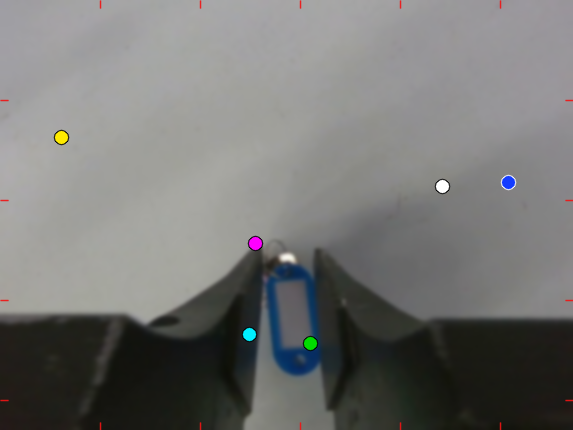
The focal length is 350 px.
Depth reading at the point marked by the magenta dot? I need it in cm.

Depth: 16.5 cm.

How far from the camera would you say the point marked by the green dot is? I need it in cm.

It's about 15.5 cm away.

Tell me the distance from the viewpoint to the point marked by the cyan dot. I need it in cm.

10.1 cm or so.

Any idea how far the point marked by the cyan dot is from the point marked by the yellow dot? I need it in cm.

Estimated: 16.1 cm.

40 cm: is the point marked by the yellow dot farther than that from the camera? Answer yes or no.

No

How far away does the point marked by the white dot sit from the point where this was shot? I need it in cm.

Maybe 16.1 cm.

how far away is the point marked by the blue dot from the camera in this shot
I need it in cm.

16.0 cm or so.

